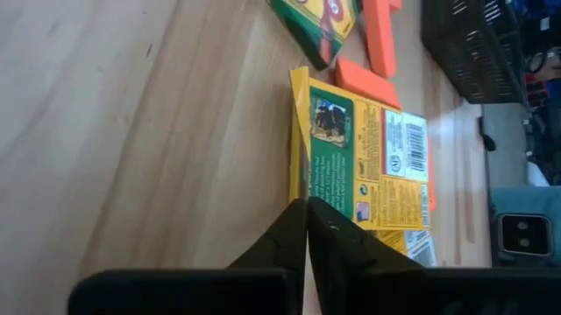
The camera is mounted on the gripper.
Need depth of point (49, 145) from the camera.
7.8 cm.
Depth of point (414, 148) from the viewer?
16.3 cm.
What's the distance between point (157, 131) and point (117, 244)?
3.8 cm.
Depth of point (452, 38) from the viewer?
25.4 cm.
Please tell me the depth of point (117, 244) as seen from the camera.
8.6 cm.
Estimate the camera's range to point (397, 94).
22.4 cm.
